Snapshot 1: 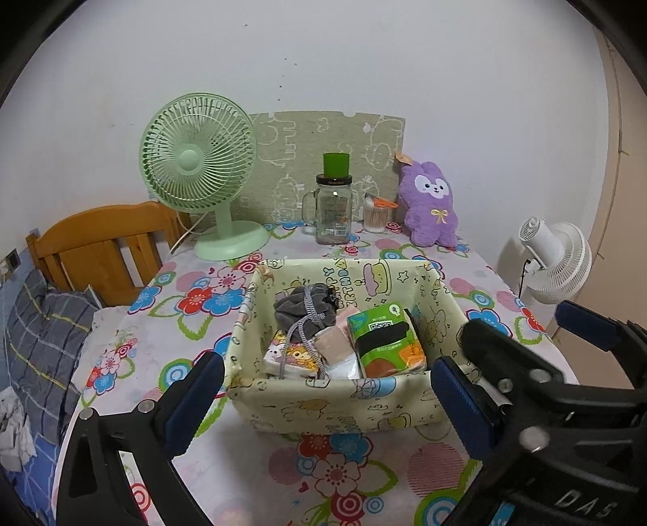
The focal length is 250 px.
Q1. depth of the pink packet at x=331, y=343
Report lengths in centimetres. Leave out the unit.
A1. 21.3

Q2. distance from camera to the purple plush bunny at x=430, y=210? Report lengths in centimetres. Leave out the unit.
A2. 49.7

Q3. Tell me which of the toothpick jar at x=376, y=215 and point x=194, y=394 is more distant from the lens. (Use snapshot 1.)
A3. toothpick jar at x=376, y=215

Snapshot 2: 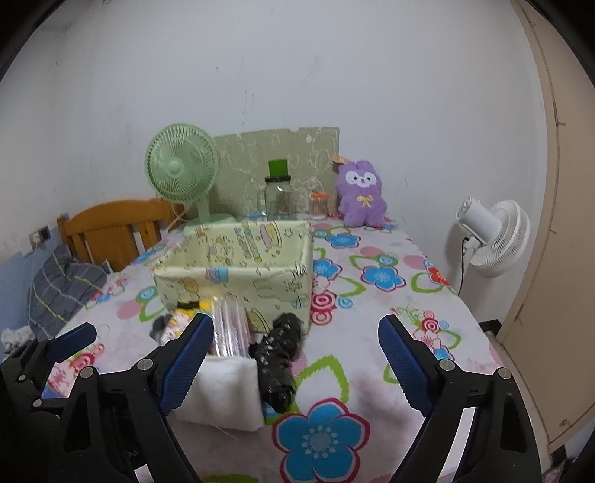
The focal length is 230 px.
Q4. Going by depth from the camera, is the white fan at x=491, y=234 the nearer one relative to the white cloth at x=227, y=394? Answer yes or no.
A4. No

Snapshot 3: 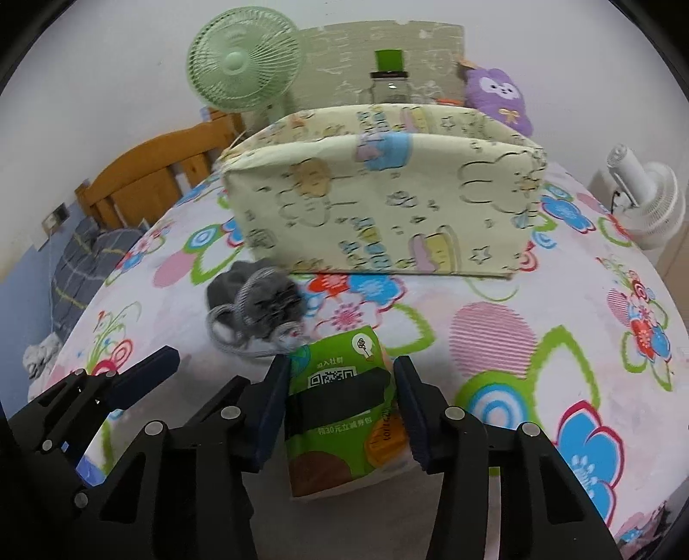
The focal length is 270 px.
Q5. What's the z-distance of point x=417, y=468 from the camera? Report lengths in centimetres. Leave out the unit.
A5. 9.9

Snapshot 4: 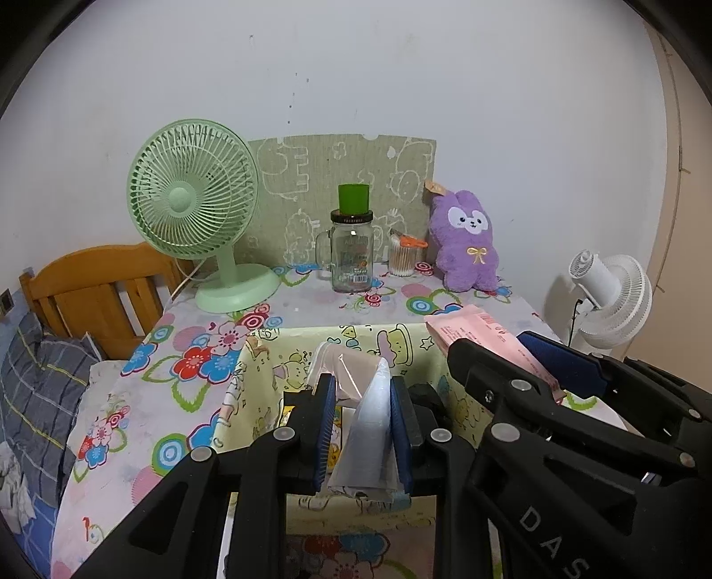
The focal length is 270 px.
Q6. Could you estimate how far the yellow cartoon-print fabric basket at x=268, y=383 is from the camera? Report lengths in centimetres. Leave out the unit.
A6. 23.8

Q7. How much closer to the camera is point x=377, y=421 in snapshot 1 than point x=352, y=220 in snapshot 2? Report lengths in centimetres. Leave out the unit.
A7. 41.8

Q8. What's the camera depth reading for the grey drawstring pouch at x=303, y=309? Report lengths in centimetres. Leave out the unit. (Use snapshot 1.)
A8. 21.6

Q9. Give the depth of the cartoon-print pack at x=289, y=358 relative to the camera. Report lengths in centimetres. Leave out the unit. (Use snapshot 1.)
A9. 20.9

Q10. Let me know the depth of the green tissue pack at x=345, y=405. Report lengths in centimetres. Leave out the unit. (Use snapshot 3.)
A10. 10.2

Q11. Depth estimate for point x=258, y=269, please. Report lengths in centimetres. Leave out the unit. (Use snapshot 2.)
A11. 23.8

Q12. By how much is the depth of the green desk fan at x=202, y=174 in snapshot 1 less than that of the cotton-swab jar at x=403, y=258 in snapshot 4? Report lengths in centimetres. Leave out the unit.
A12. 19.9

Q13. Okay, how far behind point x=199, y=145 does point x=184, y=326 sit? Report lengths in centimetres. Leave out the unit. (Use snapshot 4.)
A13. 13.6

